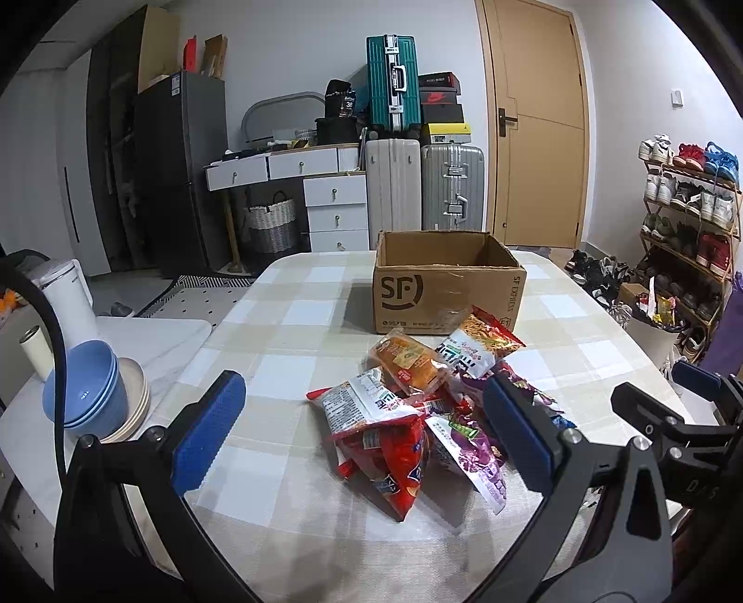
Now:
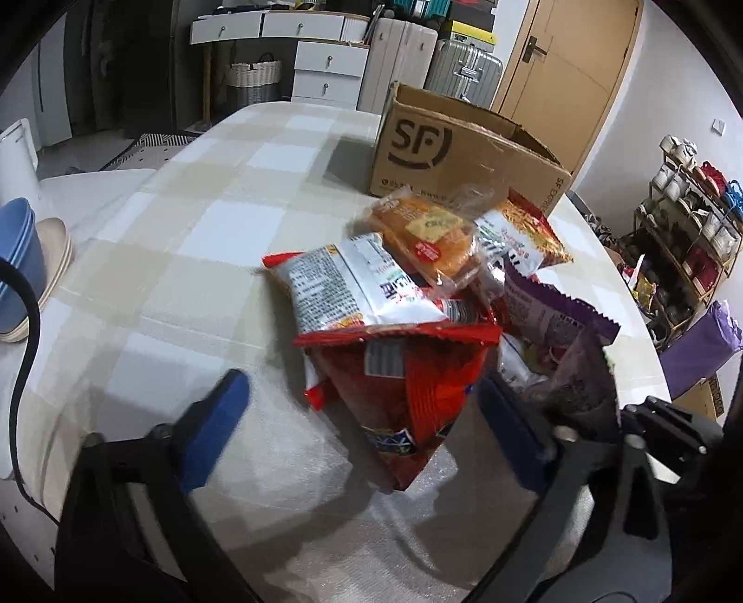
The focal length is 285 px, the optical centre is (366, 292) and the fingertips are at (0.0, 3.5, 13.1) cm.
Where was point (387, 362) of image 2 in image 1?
[372, 440]
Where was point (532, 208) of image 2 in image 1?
[488, 316]
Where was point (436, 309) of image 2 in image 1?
[413, 409]
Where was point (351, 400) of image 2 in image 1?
[362, 466]
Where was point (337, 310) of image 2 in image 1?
[351, 420]
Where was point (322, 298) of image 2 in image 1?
[343, 414]
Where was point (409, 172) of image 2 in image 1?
[400, 312]
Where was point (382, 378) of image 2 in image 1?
[372, 449]
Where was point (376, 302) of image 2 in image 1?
[373, 412]
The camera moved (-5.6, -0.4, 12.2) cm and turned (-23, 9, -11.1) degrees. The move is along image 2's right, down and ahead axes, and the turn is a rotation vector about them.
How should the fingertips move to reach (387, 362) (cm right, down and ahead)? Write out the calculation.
In image 1: (372, 440)
Lens distortion: large, but it has little effect on this depth
Corrected for the turn = (372, 440) rotated by (23, -9, 11.1) degrees = (313, 310)
Disparity in x = 313 - 387 = -74 px
Pixels from centre = 313 - 366 = -53 px
Depth = (focal length * move right - pixels from centre * move ahead) / disparity = (285 * (-5.6) - (-53) * 12.2) / (-74) = (-1596 - (-646.6)) / (-74) = -949.4 / (-74) = 12.8 cm
Right of the camera = (x - centre x) * depth / focal length = (387 - 366) * 12.8 / 285 = 0.9 cm
Down from the camera = (y - centre y) * depth / focal length = (362 - 292) * 12.8 / 285 = 3.1 cm
Offset = (right, down, depth) - fingertips = (0.9, 3.1, 12.8) - (0.0, 3.5, 13.1) = (0.9, -0.4, -0.3) cm
Would closing now pinch that exact spot? yes
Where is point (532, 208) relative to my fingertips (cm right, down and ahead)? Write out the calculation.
In image 1: (488, 316)
Lens distortion: too large to triangulate
Estimated depth ~ 23.8 cm
Right of the camera ~ 16.4 cm
Down from the camera ~ -8.3 cm
Offset = (right, down, depth) - fingertips = (16.4, -8.3, 23.8) - (0.0, 3.5, 13.1) = (16.4, -11.8, 10.7) cm
Would closing now pinch that exact spot? no
